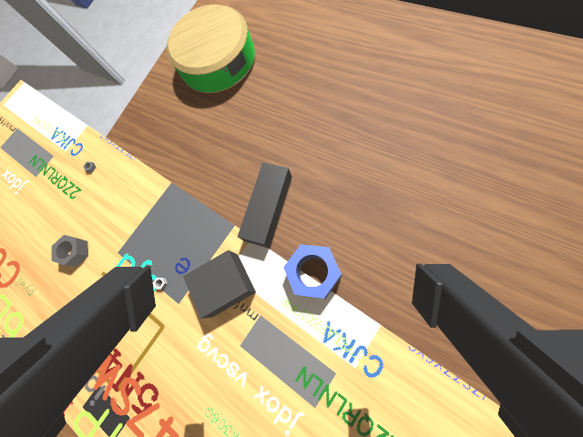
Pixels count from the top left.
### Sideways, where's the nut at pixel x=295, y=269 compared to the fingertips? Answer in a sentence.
Seen from the wrist camera, the nut at pixel x=295, y=269 is offset from the fingertips by 0.8 cm right.

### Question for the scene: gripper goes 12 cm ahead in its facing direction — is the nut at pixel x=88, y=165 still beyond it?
yep

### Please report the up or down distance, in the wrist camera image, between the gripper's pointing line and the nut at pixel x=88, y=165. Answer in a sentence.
Aligning the fingers with the nut at pixel x=88, y=165, as seen in the wrist camera, takes a vertical move of 2.5 cm up.

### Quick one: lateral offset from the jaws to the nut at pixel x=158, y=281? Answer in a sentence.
Seen from the wrist camera, the nut at pixel x=158, y=281 is offset from the fingertips by 11.2 cm left.

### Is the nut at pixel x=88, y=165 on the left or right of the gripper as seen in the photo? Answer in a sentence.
The nut at pixel x=88, y=165 is positioned to the gripper's left.

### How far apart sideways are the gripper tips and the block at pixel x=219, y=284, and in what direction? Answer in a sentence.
Laterally, the block at pixel x=219, y=284 lies away from the gripper tips by 5.1 cm left.

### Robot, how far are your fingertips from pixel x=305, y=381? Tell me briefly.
Straight-line range from the fingertips to pixel x=305, y=381: 15.1 cm.

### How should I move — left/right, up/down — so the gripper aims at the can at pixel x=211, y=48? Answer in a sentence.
To aim the arm at the can at pixel x=211, y=48, jog it 6.9 cm left and 13.5 cm up.

